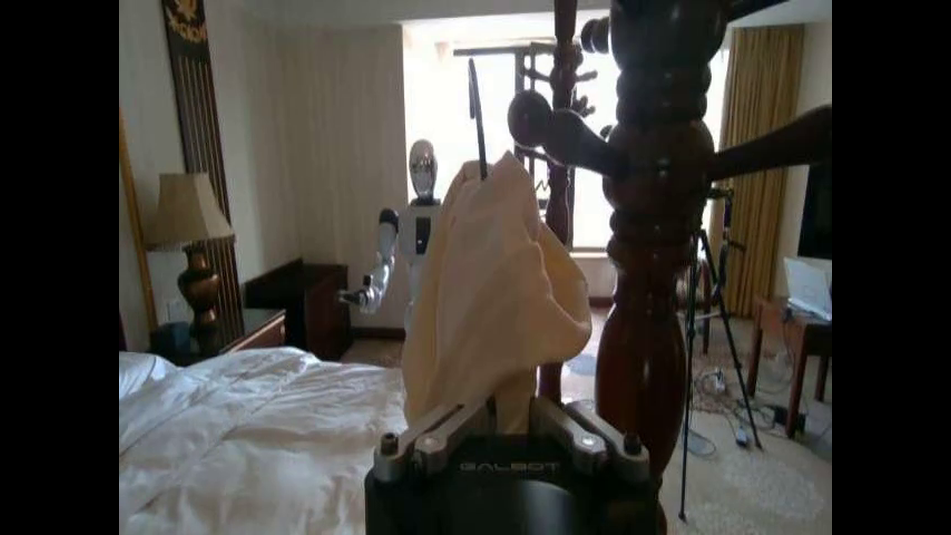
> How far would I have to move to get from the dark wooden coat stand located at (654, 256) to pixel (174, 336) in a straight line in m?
about 2.56m
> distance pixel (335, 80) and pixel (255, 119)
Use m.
about 0.76m
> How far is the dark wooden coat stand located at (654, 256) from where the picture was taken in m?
about 0.32m
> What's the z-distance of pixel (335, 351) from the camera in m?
about 3.48m
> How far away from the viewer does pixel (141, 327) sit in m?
about 2.10m
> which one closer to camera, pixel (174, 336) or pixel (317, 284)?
pixel (174, 336)
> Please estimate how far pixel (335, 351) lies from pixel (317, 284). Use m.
about 0.61m
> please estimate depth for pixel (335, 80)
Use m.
about 3.41m
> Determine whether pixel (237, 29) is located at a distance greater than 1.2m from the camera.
yes
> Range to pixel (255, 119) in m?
about 3.03m
